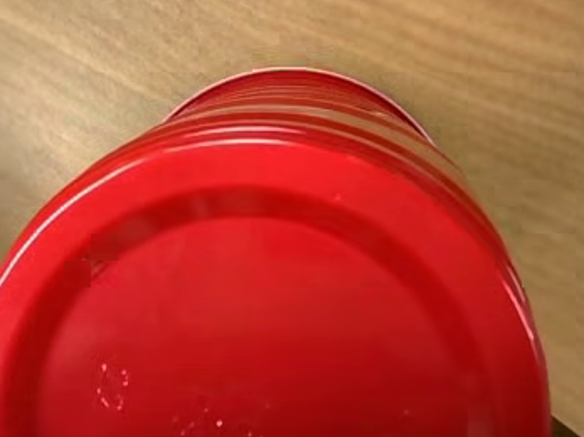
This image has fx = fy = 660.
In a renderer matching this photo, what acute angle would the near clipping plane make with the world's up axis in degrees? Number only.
84
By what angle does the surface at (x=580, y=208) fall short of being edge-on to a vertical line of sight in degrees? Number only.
90
